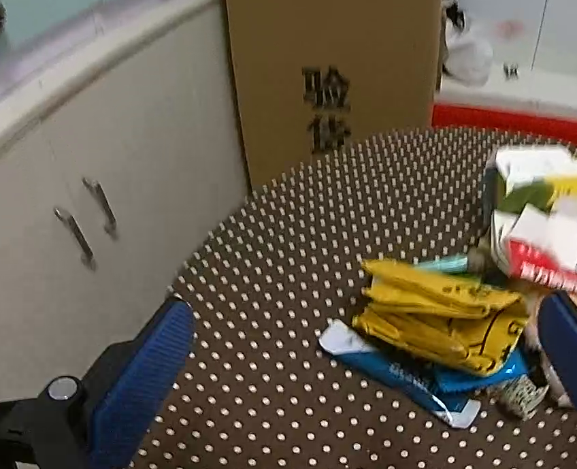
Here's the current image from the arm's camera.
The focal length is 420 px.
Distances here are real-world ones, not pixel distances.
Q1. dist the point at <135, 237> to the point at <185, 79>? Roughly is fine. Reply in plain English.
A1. Going straight from the point at <135, 237> to the point at <185, 79> covers 31 cm.

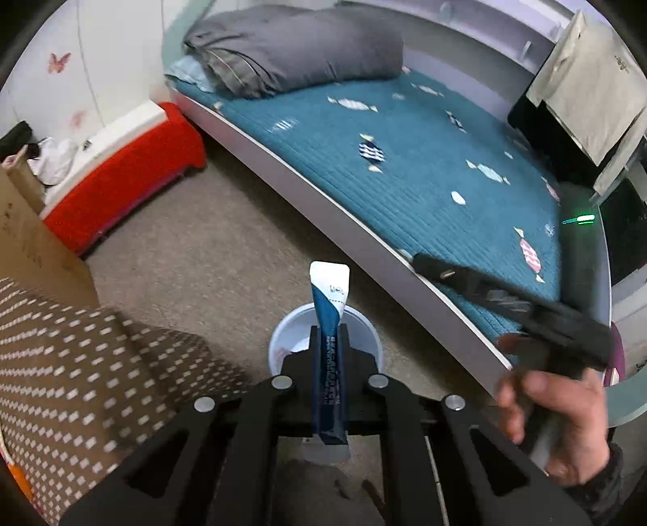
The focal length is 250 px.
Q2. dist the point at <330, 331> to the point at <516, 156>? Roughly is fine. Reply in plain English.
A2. Going straight from the point at <330, 331> to the point at <516, 156> covers 116 cm.

